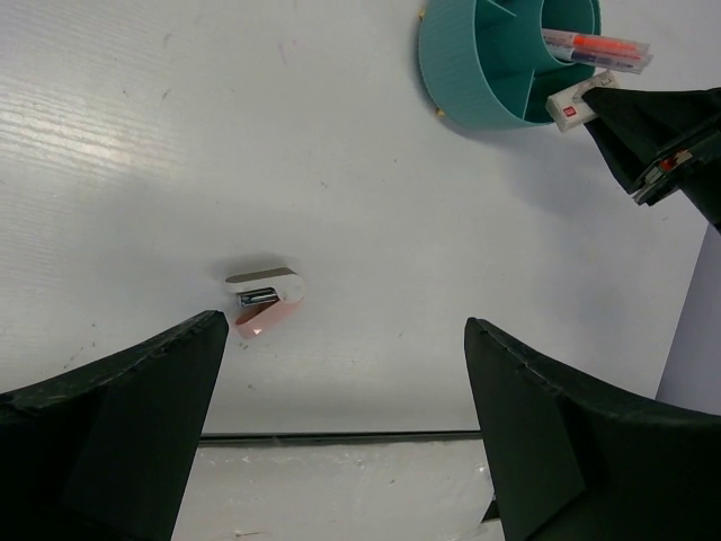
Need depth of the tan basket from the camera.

I can't answer that: there isn't a tan basket in the photo.

Is there a pink mini stapler in this image?

Yes

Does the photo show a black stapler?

No

Between pixel (571,29) and pixel (531,402), what's closest to the camera?

Pixel (531,402)

Calculate the distance from pixel (67,156) to pixel (595,301).

~62.4 centimetres

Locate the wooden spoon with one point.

No wooden spoon in view, so I can't say.

